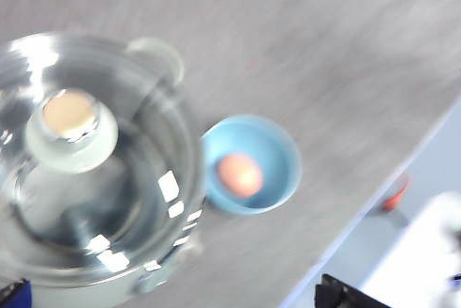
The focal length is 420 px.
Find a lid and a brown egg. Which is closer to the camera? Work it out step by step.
Lid: pixel (61, 159), depth ~ 34.1 cm
Brown egg: pixel (240, 175), depth ~ 51.5 cm
Depths: 34.1 < 51.5
Closer: lid
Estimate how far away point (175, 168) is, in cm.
43.0
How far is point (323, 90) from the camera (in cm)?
61.9
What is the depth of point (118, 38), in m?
0.602
